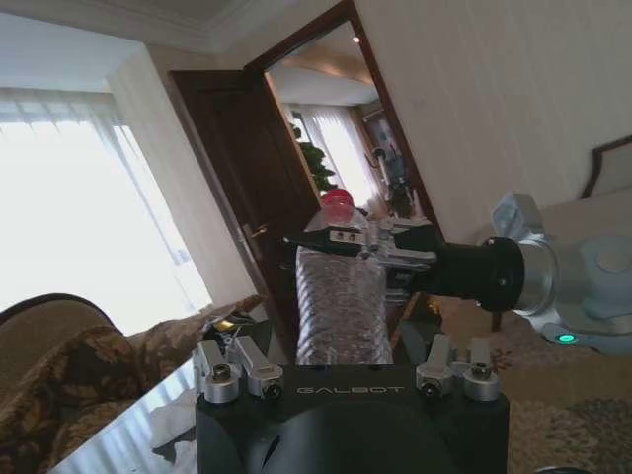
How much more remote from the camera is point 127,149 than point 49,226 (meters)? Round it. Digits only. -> 0.7
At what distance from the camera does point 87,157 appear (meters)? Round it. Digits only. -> 2.7
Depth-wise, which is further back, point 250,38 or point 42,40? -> point 250,38
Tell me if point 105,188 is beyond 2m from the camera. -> Yep.
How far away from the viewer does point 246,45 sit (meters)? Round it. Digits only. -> 2.8
